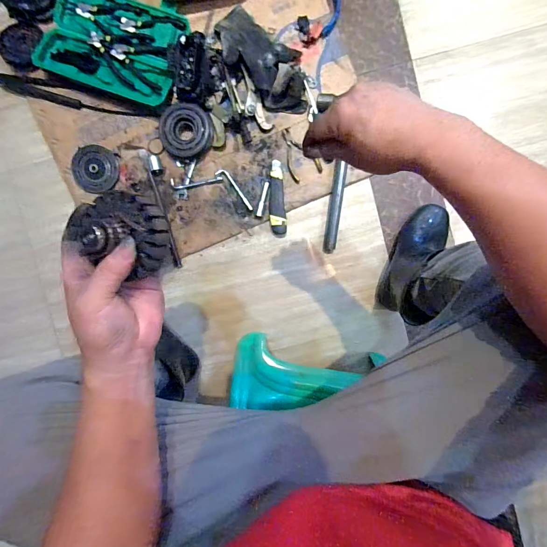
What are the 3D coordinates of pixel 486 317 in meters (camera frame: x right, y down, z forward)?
(0.213, 0.044, 0.332)

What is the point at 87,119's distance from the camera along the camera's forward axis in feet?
2.505

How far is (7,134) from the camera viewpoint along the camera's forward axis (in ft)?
2.650

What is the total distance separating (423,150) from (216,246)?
1.849ft

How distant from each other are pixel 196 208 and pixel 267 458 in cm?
54.9

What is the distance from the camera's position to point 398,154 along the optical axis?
284mm

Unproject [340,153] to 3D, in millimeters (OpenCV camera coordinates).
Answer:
(64, -114, 316)

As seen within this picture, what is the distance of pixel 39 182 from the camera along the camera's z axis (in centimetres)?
87.8

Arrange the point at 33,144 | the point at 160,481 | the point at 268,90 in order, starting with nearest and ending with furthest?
the point at 160,481, the point at 268,90, the point at 33,144

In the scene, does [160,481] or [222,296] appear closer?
[160,481]

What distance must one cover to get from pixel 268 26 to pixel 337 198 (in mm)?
413

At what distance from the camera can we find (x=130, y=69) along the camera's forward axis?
72.9 centimetres

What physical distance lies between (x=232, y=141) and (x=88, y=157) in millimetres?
334

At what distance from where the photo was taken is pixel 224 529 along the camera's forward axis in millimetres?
361

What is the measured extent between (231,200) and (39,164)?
1.735 ft

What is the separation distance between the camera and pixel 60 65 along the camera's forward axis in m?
0.744

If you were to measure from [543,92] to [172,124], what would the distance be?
0.858m

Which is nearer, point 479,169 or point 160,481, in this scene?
point 479,169

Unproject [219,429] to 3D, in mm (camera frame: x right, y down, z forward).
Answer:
(-66, 192, 408)

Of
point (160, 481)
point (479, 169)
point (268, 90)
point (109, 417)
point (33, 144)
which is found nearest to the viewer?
point (479, 169)

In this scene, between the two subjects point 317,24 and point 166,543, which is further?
point 317,24

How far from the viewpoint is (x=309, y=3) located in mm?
729

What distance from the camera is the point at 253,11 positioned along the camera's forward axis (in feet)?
2.426
